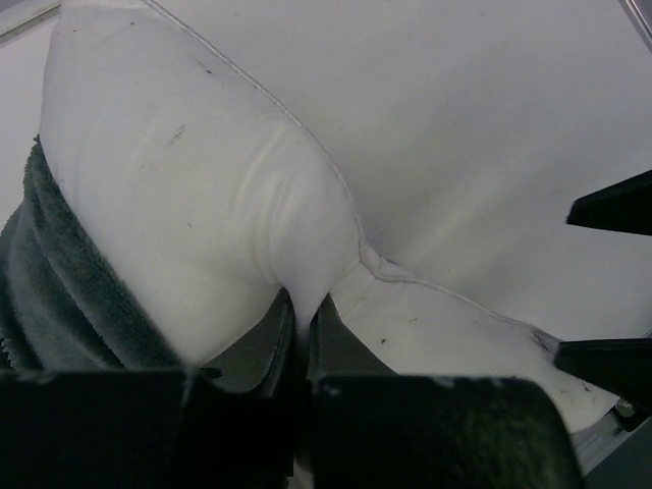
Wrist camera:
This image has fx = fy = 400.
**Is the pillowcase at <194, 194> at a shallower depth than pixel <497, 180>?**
yes

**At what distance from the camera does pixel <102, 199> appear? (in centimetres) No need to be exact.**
approximately 17 centimeters

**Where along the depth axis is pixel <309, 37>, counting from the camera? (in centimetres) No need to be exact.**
approximately 46 centimeters

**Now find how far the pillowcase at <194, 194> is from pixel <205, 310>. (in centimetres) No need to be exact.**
approximately 5 centimeters

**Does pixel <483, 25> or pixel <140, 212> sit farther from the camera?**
pixel <483, 25>

